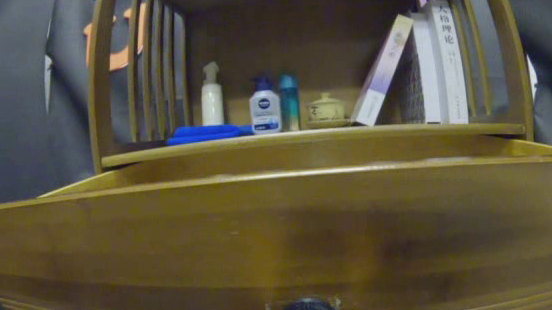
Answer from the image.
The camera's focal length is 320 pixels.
The point at column 156, row 164 and the point at column 361, row 62 differ in depth, and the closer of them is the point at column 156, row 164.
The camera is separated from the shelf at pixel column 313, row 137 by 34 centimetres.
The depth of the point at column 516, row 272 is 12 centimetres.
The depth at the point at column 284, row 142 is 35 centimetres.
Judging by eye, the point at column 245, row 241 is 13 centimetres from the camera.
The point at column 57, row 164 appears at a camera distance of 108 centimetres.
distance from the point at column 156, row 164 to the shelf at pixel column 313, row 137 is roughly 19 centimetres
